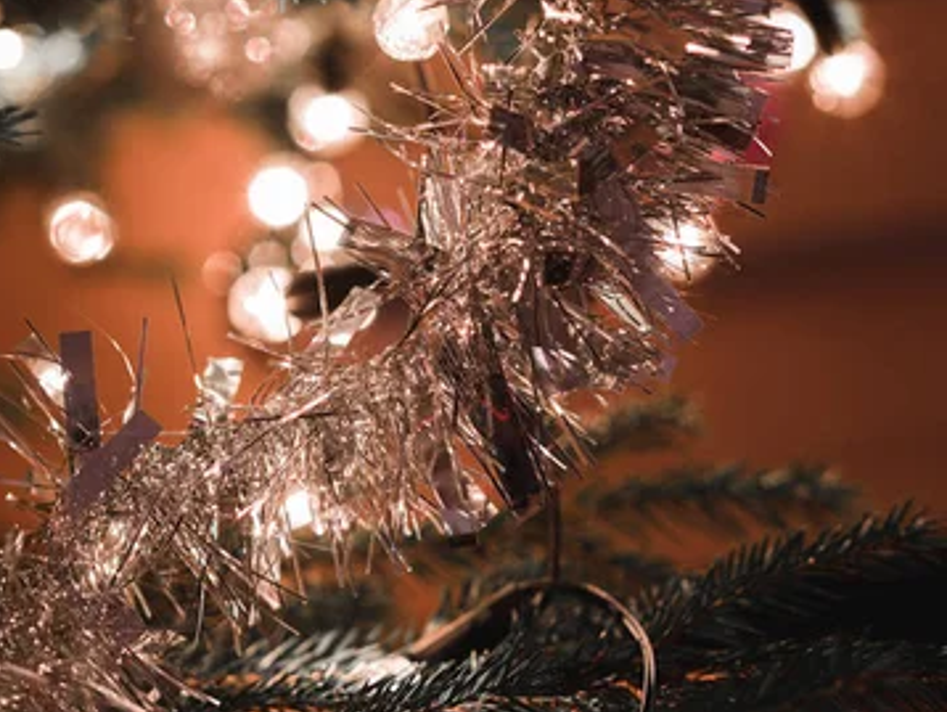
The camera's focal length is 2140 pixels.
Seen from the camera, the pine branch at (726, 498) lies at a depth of 17.9 inches.
